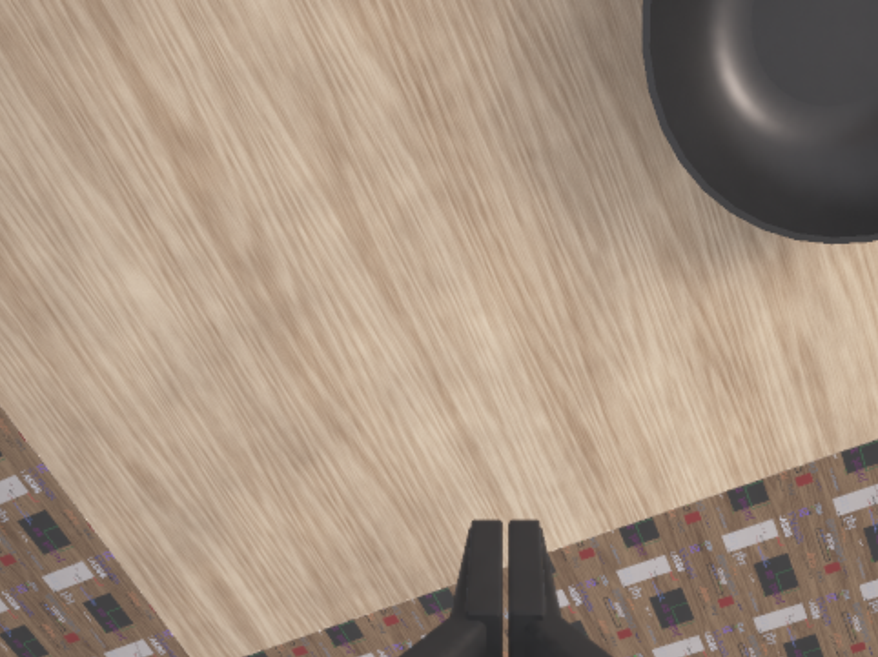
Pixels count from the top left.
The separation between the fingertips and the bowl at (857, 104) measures 326 millimeters.
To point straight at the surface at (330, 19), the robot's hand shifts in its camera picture up.
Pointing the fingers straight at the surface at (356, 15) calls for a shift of 65 millimeters to the left and 91 millimeters up.
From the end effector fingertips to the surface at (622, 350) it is 303 millimeters.
